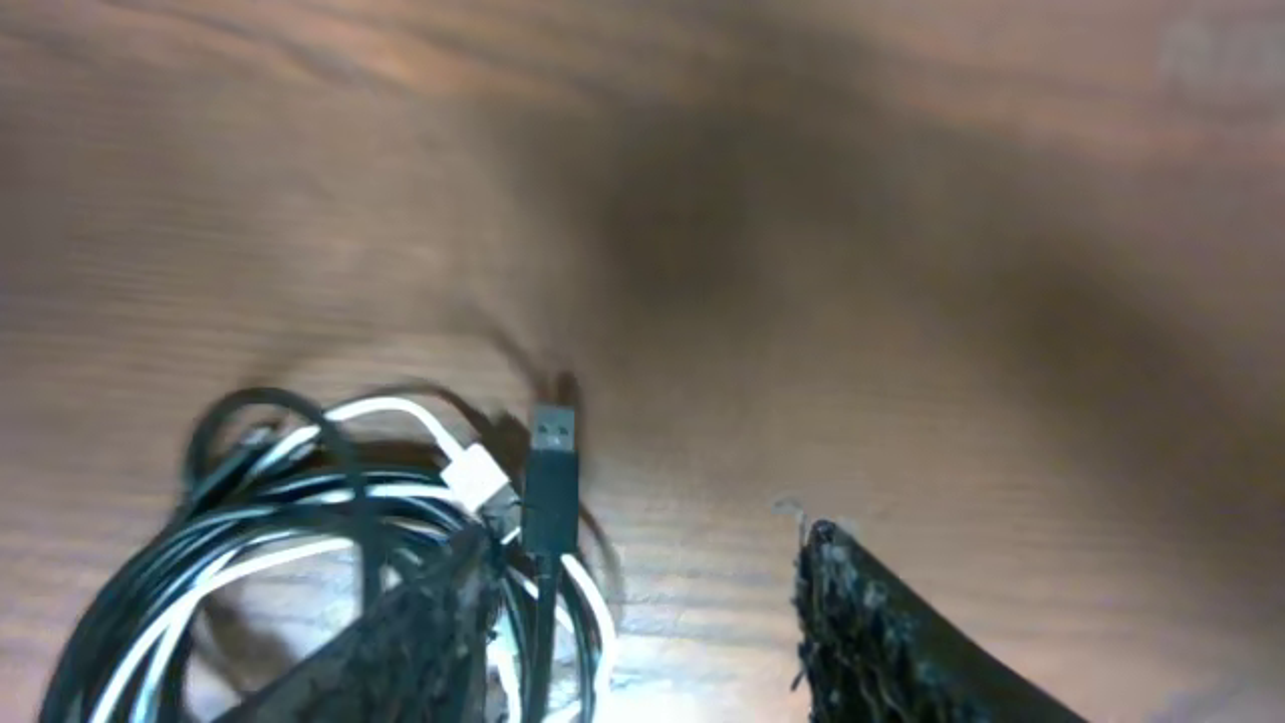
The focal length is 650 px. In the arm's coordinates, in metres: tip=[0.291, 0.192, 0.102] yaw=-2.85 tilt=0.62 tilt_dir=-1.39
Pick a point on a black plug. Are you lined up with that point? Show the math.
Black plug: at (551, 460)
Going straight down, the gripper lands at: (609, 535)
Offset right in the picture ≈ -0.017 m
Offset up in the picture ≈ 0.022 m
Picture right, in the arm's axes = (cos(yaw), sin(yaw)) = (cos(-2.85), sin(-2.85)) = (-0.958, -0.287)
Picture up, in the arm's axes = (-sin(yaw), cos(yaw)) = (0.287, -0.958)
Move = offset right · picture right + offset up · picture up = -0.017 · (-0.958, -0.287) + 0.022 · (0.287, -0.958) = (0.023, -0.016) m
Target = tip + move = (0.291, 0.192) + (0.023, -0.016) = (0.314, 0.176) m
Length of the move = √(0.023² + (-0.016)²) = 0.028 m
Lined up (within 0.02 m)? 0.028 ≥ 0.02, so no
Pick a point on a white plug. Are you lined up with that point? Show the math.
White plug: at (476, 485)
Going straight down, the gripper lands at: (609, 535)
Offset right in the picture ≈ -0.037 m
Offset up in the picture ≈ 0.014 m
Picture right, in the arm's axes = (cos(yaw), sin(yaw)) = (cos(-2.85), sin(-2.85)) = (-0.958, -0.287)
Picture up, in the arm's axes = (-sin(yaw), cos(yaw)) = (0.287, -0.958)
Move = offset right · picture right + offset up · picture up = -0.037 · (-0.958, -0.287) + 0.014 · (0.287, -0.958) = (0.039, -0.003) m
Target = tip + move = (0.291, 0.192) + (0.039, -0.003) = (0.330, 0.189) m
Length of the move = √(0.039² + (-0.003)²) = 0.039 m
Lined up (within 0.02 m)? 0.039 ≥ 0.02, so no
